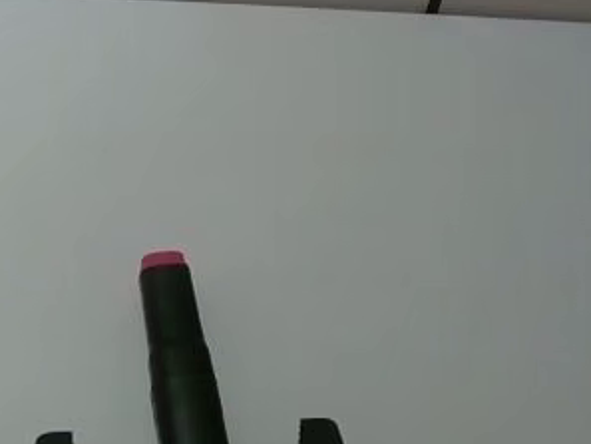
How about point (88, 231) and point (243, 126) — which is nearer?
point (88, 231)

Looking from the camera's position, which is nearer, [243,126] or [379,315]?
[379,315]

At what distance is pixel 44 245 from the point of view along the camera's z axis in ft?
0.721

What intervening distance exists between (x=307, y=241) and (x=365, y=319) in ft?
0.095

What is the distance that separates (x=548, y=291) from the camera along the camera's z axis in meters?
0.247

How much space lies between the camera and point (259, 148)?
0.835 ft

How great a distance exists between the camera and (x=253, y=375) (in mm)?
213

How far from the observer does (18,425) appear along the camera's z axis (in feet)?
0.630

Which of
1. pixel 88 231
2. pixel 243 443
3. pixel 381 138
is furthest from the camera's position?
pixel 381 138

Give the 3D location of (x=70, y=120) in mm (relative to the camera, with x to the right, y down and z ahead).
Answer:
(-72, -33, 244)

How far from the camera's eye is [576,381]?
0.232 metres

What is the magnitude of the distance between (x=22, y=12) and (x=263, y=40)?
0.284ft

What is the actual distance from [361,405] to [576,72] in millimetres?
156

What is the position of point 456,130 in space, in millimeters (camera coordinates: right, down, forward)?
(53, -31, 275)

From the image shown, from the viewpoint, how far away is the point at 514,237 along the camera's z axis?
25.5 cm

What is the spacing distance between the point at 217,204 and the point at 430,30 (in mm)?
113

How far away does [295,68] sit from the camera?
0.276m
